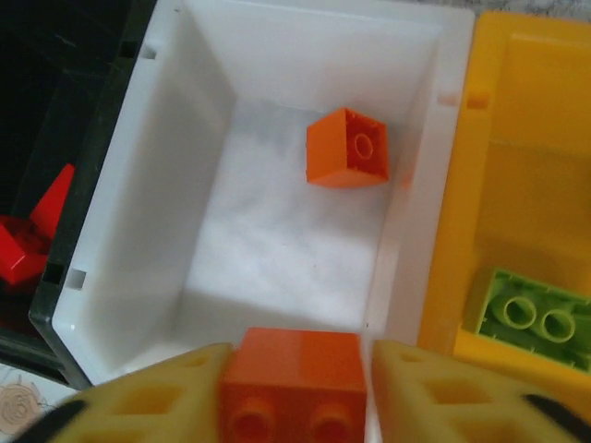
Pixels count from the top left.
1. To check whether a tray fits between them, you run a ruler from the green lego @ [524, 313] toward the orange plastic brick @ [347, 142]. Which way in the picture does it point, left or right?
left
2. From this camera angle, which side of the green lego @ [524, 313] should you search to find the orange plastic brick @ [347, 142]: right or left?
left
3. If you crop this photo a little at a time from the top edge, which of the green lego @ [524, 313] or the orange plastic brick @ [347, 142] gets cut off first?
the orange plastic brick
